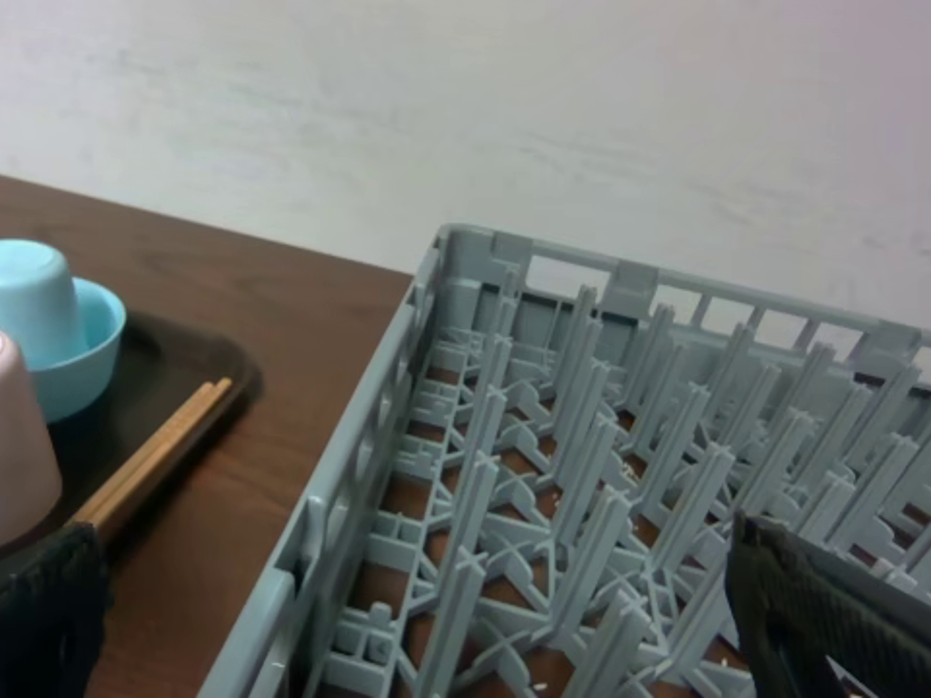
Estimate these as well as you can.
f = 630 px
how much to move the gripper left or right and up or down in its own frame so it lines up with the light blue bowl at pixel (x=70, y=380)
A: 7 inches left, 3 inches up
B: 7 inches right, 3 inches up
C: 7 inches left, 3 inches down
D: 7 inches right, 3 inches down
C: 7 inches left, 3 inches down
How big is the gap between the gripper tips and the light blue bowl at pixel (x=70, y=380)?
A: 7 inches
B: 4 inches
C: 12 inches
C: 12 inches
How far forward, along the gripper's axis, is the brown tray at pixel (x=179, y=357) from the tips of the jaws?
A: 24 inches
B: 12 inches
B: 12 inches
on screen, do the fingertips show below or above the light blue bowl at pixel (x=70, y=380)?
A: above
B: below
B: below
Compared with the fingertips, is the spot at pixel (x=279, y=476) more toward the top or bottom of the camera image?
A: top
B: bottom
A: top
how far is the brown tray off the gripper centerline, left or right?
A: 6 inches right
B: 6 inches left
B: 6 inches left
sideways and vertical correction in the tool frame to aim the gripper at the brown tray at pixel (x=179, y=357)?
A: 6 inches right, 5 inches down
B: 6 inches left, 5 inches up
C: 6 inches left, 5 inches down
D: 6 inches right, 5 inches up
C: 6 inches left, 5 inches down
